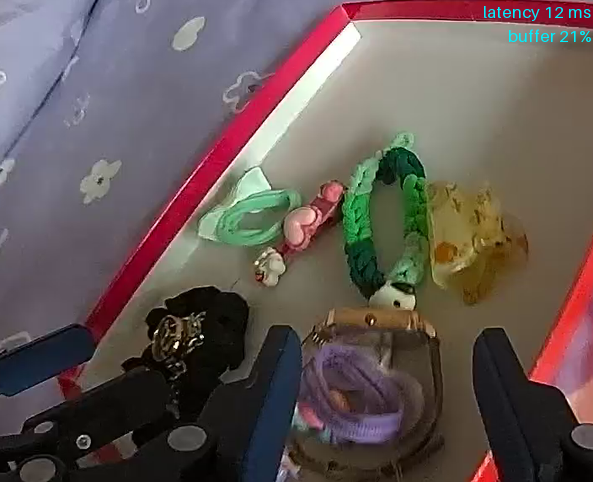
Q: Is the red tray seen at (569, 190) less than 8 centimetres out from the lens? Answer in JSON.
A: {"value": false}
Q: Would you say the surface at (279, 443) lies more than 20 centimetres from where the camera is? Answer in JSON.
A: {"value": false}
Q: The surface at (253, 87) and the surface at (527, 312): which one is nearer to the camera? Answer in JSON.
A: {"value": "surface at (527, 312)"}
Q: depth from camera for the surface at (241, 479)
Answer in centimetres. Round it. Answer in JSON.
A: {"value_cm": 8}
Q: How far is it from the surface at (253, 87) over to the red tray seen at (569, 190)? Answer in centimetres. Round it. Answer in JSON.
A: {"value_cm": 22}
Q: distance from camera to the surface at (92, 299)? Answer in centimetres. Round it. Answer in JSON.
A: {"value_cm": 31}
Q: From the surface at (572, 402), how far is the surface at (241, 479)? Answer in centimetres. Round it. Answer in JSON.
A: {"value_cm": 11}
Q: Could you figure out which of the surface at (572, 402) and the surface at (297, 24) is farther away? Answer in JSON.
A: {"value": "surface at (297, 24)"}
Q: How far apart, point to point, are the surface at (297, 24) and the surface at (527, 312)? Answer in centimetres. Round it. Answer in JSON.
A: {"value_cm": 28}
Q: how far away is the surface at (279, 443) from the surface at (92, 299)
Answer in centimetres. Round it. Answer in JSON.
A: {"value_cm": 25}
